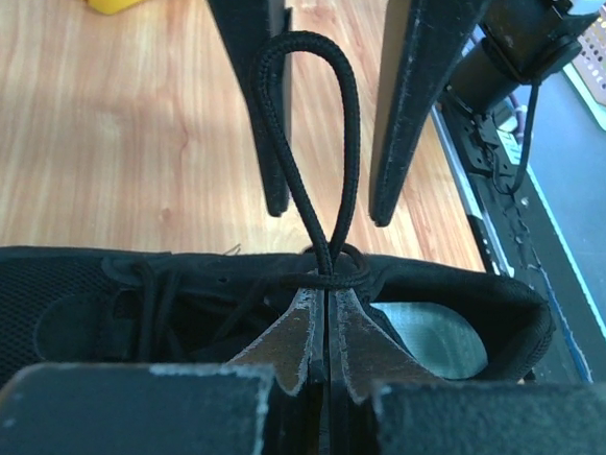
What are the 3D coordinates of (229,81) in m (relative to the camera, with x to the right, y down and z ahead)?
(-0.054, -0.109, 0.343)

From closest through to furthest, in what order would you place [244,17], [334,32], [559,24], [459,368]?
[244,17] < [459,368] < [559,24] < [334,32]

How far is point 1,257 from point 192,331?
0.070 m

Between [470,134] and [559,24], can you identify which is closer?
[559,24]

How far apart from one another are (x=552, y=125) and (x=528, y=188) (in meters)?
0.176

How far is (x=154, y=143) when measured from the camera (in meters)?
0.286

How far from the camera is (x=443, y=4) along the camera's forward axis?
0.099 m

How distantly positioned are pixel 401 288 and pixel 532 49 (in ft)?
0.976

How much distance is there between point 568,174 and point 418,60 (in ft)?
1.723

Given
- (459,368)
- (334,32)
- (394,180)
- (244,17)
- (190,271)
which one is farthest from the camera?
(334,32)

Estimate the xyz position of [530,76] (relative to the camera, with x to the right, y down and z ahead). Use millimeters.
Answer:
(215, -142, 412)

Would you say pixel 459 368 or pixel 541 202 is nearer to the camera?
pixel 459 368

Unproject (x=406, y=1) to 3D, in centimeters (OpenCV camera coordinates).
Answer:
(2.4, -5.2, 10.3)

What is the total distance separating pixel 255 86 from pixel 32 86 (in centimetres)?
21.7

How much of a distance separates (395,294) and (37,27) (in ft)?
0.888

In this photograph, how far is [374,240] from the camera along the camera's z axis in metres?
0.331

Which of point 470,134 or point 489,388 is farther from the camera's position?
point 470,134

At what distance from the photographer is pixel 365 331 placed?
0.315 ft

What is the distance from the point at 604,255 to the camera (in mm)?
483

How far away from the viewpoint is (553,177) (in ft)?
1.686

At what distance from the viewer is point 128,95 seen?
0.294 meters

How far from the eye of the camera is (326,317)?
0.106 meters

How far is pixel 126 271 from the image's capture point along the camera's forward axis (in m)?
0.162
